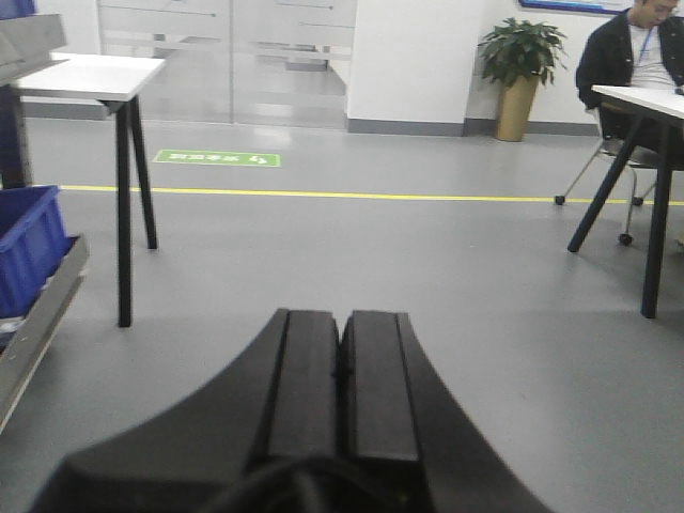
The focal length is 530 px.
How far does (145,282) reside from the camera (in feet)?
6.447

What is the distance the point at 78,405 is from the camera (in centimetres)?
136.7

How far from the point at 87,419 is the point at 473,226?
6.742 feet

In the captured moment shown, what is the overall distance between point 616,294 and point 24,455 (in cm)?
210.9

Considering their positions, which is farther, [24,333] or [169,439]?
[24,333]

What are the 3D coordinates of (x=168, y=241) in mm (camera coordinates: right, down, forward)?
(-704, 35, 2312)

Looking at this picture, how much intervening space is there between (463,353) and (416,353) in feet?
5.587

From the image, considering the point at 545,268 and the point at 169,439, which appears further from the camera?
the point at 545,268

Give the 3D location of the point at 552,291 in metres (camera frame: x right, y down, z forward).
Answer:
(0.899, 0.236, 2.143)

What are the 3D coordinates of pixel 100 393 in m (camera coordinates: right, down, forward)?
(-0.606, 0.427, 1.411)

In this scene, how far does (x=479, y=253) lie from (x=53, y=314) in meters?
1.771

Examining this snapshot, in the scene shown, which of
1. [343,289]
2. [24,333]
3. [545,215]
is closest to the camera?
[24,333]

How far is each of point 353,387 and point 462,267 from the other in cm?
229.7

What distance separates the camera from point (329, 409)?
8.7 centimetres

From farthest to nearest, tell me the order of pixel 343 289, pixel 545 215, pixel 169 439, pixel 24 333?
1. pixel 545 215
2. pixel 343 289
3. pixel 24 333
4. pixel 169 439

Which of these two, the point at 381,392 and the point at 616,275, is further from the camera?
the point at 616,275

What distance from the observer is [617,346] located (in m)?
1.806

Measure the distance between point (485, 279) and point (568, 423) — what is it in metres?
0.844

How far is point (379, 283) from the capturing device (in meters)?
2.134

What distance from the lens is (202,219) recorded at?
2577mm

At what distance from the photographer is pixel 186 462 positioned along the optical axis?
65 mm

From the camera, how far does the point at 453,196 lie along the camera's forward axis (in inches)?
126.62

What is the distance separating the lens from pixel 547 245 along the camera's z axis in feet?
8.539
